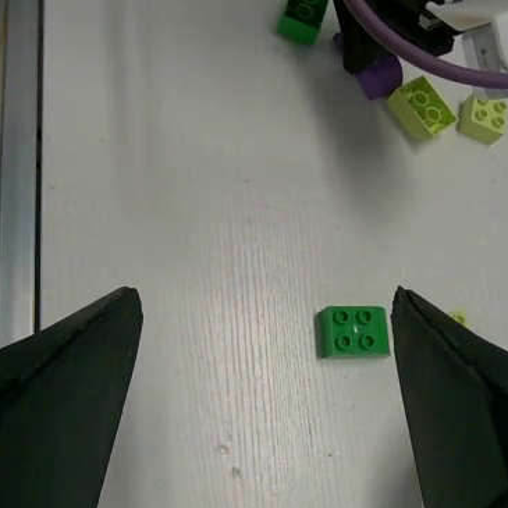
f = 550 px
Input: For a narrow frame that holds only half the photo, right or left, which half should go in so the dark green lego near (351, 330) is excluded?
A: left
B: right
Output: A: left
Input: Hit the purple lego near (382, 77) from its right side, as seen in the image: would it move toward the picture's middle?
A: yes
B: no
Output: A: yes
